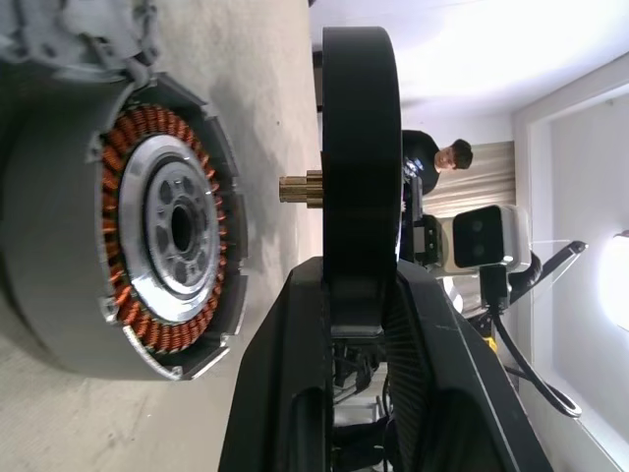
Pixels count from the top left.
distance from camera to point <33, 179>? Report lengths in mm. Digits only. 81
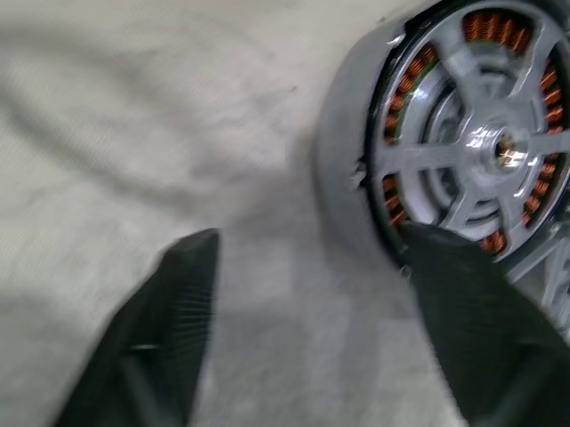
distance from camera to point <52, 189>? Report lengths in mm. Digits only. 94
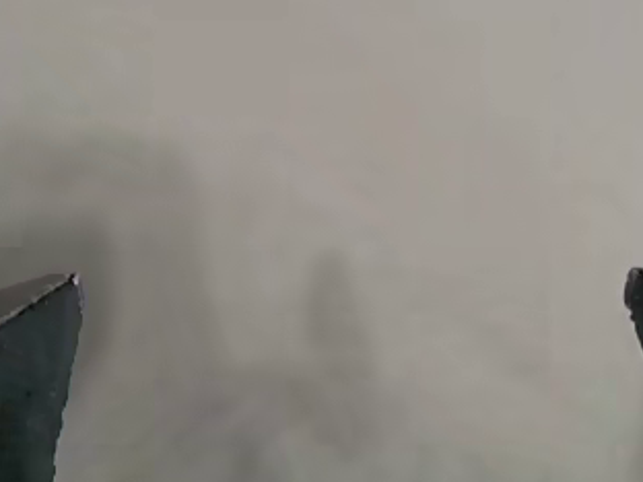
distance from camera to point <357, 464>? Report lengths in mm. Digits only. 190
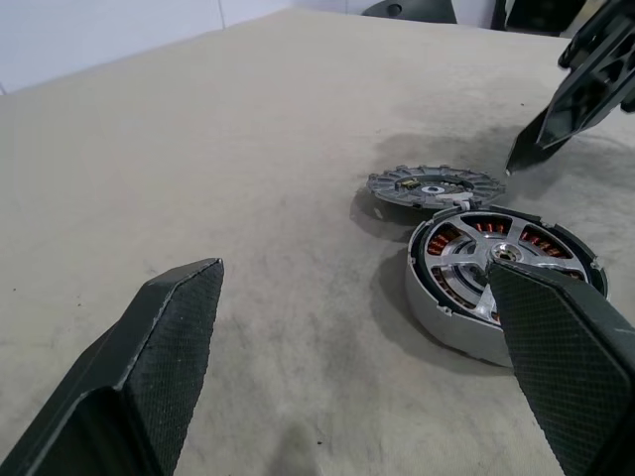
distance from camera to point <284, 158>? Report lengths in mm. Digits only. 325
